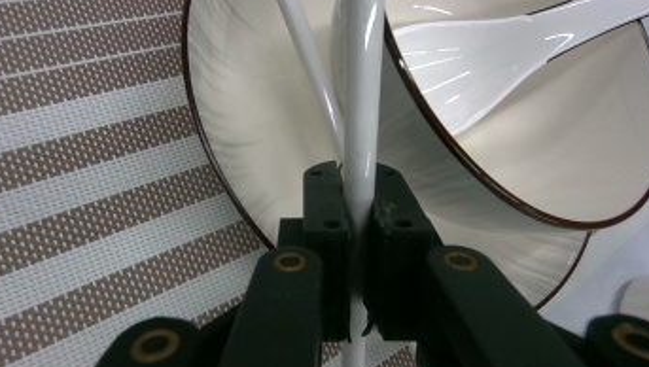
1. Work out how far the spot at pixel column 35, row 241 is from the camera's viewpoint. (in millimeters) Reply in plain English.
Measured from the camera, the spot at pixel column 35, row 241 is 116mm away.
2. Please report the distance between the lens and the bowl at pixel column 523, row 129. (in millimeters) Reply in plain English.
Looking through the camera, the bowl at pixel column 523, row 129 is about 170mm away.
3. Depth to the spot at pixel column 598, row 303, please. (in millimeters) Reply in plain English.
The camera is separated from the spot at pixel column 598, row 303 by 211mm.
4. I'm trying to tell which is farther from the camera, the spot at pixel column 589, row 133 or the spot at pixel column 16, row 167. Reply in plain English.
Comparing the spot at pixel column 589, row 133 with the spot at pixel column 16, row 167, the object at greater depth is the spot at pixel column 589, row 133.
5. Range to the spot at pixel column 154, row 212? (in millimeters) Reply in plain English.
From where the picture was taken, the spot at pixel column 154, row 212 is about 132mm away.
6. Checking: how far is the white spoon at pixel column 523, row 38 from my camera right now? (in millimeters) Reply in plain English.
From the lens, the white spoon at pixel column 523, row 38 is about 145mm away.
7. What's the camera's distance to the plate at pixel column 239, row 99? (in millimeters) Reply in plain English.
The range from the camera to the plate at pixel column 239, row 99 is 141mm.
